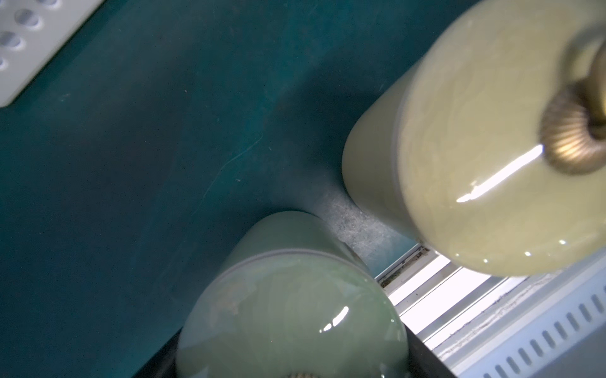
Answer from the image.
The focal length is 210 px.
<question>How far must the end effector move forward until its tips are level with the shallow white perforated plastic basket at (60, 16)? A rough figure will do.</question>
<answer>0.08 m</answer>
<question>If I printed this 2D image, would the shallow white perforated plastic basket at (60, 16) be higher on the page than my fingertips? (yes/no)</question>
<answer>yes</answer>
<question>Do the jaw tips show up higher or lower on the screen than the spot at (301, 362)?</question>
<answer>higher</answer>
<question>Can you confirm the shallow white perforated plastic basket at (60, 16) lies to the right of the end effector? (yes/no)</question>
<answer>no</answer>
